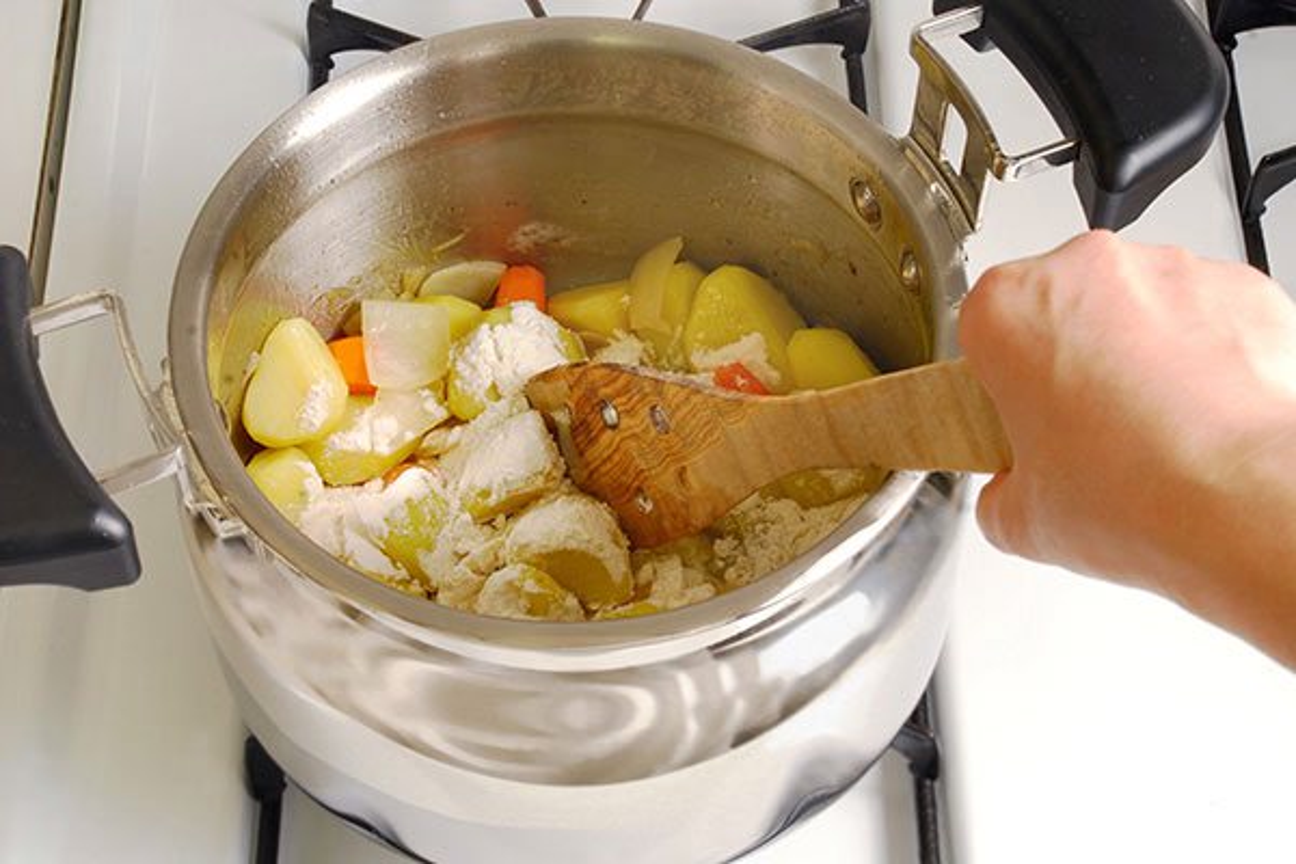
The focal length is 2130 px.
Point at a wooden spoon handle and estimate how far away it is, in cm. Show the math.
Position in the image: (886, 424)
Opposite edges: (735, 430), (999, 420)
Apparent size = √((999 − 735)² + (430 − 420)²) = 264 px
True size ≈ 6.7 cm
Depth = focal length × true size / apparent size = 2130 × 6.7 / 264 = 54.1 cm
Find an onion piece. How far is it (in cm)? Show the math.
Position in the image: (653, 286)
Opposite edges: (638, 331), (664, 240)
Apparent size = √((664 − 638)² + (331 − 240)²) = 95 px
True size ≈ 3.1 cm
Depth = focal length × true size / apparent size = 2130 × 3.1 / 95 = 69.5 cm
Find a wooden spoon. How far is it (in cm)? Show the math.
Position in the image: (752, 435)
Opposite edges: (562, 448), (999, 422)
Apparent size = √((999 − 562)² + (448 − 422)²) = 438 px
True size ≈ 12.2 cm
Depth = focal length × true size / apparent size = 2130 × 12.2 / 438 = 59.3 cm
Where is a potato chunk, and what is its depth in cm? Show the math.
Position in the image: (374, 435)
Opposite edges: (318, 469), (439, 400)
Apparent size = √((439 − 318)² + (469 − 400)²) = 139 px
True size ≈ 4.4 cm
Depth = focal length × true size / apparent size = 2130 × 4.4 / 139 = 67.4 cm
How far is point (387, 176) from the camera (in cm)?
66.0
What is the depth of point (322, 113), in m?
0.619
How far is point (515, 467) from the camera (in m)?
0.645
